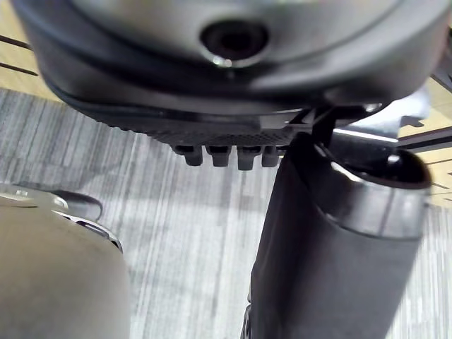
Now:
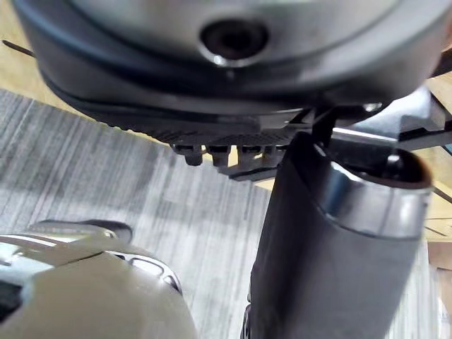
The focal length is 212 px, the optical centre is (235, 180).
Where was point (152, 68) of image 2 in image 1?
on the gripper
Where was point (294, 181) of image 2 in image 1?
on the gripper
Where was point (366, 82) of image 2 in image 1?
on the gripper
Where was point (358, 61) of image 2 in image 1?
on the gripper
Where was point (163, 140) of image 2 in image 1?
on the gripper
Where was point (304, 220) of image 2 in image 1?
on the gripper
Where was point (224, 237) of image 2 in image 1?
hidden
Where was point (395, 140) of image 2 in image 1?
on the gripper
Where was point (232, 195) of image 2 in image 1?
hidden
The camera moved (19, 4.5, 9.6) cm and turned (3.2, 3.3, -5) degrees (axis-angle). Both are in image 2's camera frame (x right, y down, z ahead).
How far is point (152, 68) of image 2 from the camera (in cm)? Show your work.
Match in image 1: it moves with the camera, so can't triangulate
Estimated depth ≈ 4.5 cm
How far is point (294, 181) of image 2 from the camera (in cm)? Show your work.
Match in image 1: it moves with the camera, so can't triangulate
Estimated depth ≈ 6.0 cm
